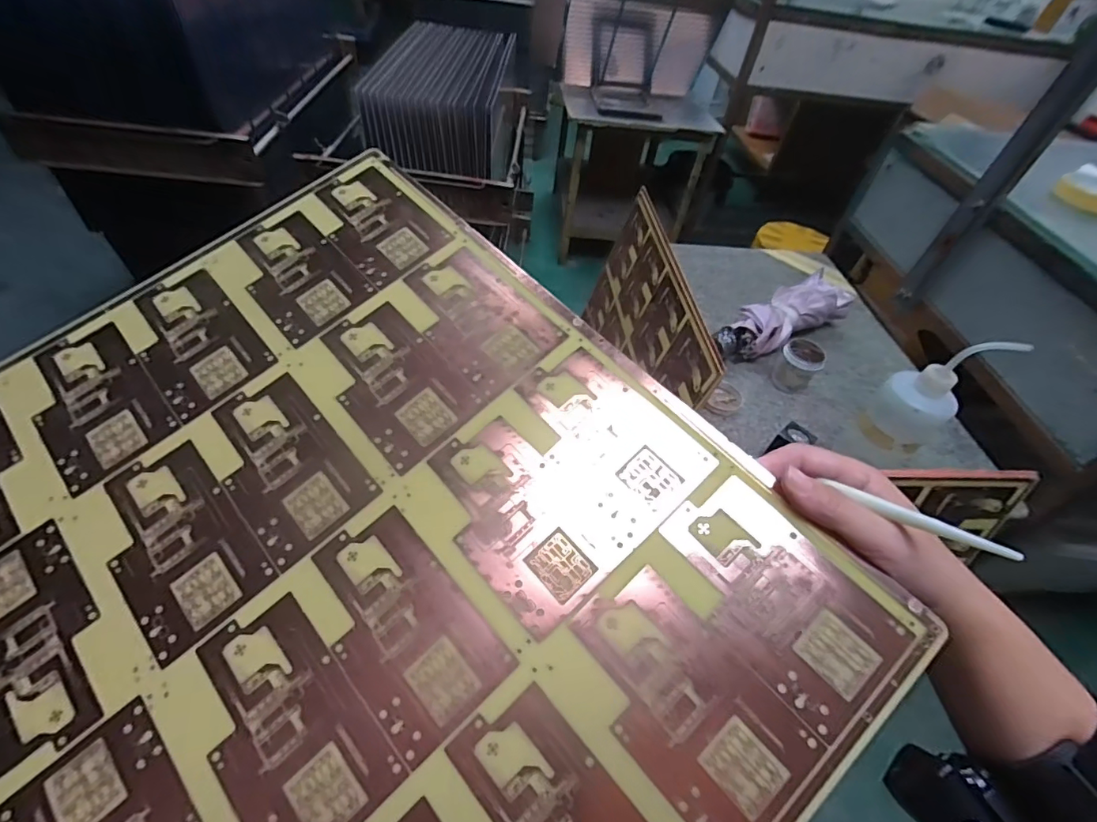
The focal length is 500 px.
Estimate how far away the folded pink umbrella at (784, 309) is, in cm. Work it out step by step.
Edge pixels: (721, 356), (852, 293)
Actual size ≈ 23.0 cm
Apparent size = √((852 − 721)² + (356 − 293)²) = 145 px
Depth = focal length × actual size ÷ apparent size = 500 × 23.0 ÷ 145 = 79.3 cm
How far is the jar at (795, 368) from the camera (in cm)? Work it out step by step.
Edge pixels: (809, 340), (788, 392)
Actual size ≈ 8.2 cm
Apparent size = √((809 − 788)² + (392 − 340)²) = 56 px
Depth = focal length × actual size ÷ apparent size = 500 × 8.2 ÷ 56 = 73.2 cm
